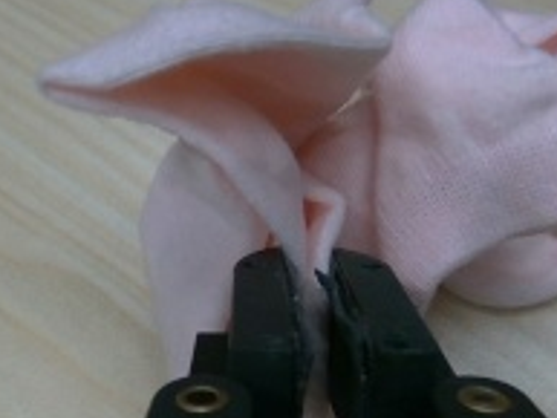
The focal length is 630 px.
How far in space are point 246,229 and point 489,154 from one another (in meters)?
0.039

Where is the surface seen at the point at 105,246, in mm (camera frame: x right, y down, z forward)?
(-44, 10, 158)

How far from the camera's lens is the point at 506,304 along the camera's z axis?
141 mm

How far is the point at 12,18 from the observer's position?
0.664 feet

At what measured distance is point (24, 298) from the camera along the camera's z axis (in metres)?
0.152

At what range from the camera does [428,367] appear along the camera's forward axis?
0.242 ft

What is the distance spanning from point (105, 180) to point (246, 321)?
0.101 metres

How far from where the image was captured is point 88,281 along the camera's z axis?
15.4 centimetres

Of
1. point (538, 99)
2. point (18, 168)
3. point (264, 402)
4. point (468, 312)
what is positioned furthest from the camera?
point (18, 168)

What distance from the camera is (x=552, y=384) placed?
0.439ft

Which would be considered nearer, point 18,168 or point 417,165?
point 417,165

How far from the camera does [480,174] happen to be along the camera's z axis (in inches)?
3.89

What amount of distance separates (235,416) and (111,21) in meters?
0.162

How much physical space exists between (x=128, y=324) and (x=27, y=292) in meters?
0.028

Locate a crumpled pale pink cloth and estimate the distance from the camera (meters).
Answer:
[448, 162], 0.100 meters

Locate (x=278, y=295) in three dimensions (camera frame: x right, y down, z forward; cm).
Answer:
(0.0, 1.2, 8.6)

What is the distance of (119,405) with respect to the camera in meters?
0.137

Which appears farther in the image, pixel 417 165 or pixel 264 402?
pixel 417 165
